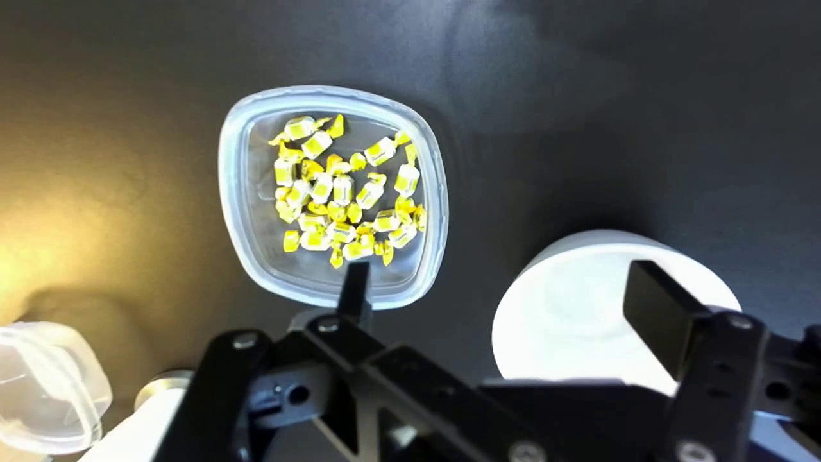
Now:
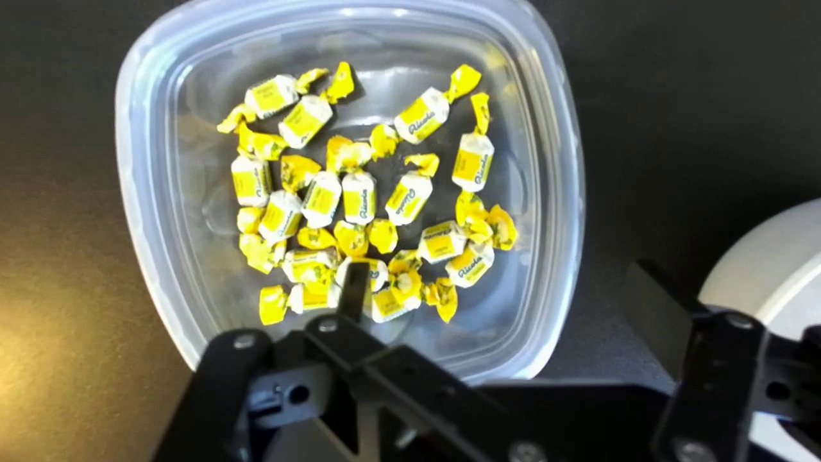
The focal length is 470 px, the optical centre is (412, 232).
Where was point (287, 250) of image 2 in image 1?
[302, 212]
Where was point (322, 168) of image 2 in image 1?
[324, 170]
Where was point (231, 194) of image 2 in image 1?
[273, 178]
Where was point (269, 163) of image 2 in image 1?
[295, 164]
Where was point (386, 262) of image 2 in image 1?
[355, 227]
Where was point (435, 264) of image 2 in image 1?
[382, 232]
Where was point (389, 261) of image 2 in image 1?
[357, 227]
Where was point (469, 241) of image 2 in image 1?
[402, 223]
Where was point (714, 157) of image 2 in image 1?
[545, 196]
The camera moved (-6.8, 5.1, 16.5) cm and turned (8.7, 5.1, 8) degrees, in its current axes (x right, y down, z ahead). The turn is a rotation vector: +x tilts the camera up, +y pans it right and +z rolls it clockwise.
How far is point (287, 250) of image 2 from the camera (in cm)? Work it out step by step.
Match in image 1: (302, 212)
Lens distortion: small
Without the rotation = (302, 212) rotated by (-8.7, -5.1, -8) degrees = (259, 303)
Disparity in y = 303 − 250 = 53 px
Pixels from centre = 303 − 232 = 71 px
Depth = (focal length × move down − pixels from centre × move ahead) / disparity = (470 × 5.1 − 71 × 16.5) / 53 = (2397 − 1171.5) / 53 = 1225.5 / 53 = 23.1 cm
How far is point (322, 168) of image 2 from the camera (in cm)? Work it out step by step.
Match in image 1: (324, 170)
Lens distortion: small
Without the rotation = (324, 170) rotated by (-8.7, -5.1, -8) degrees = (278, 257)
Disparity in y = 257 − 168 = 89 px
Pixels from centre = 257 − 232 = 25 px
Depth = (focal length × move down − pixels from centre × move ahead) / disparity = (470 × 5.1 − 25 × 16.5) / 89 = (2397 − 412.5) / 89 = 1984.5 / 89 = 22.3 cm
